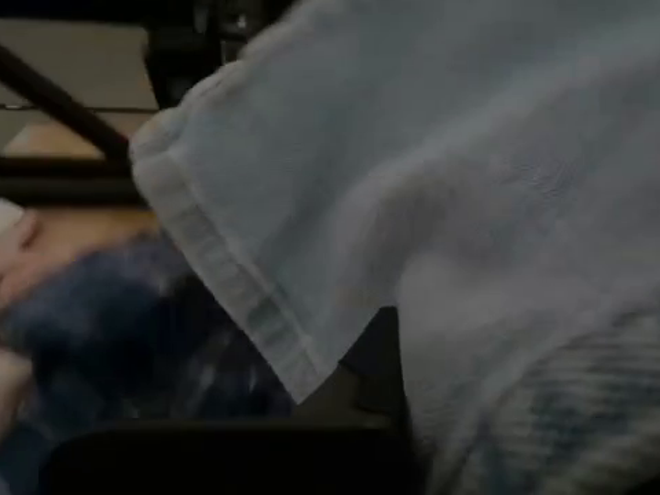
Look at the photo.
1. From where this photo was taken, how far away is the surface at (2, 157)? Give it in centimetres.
52.1
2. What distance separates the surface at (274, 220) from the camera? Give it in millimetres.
156
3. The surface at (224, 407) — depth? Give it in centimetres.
20.3
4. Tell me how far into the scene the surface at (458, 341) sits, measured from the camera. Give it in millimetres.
84
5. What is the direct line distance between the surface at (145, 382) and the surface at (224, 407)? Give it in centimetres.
4.2
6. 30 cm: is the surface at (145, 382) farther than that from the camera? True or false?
False
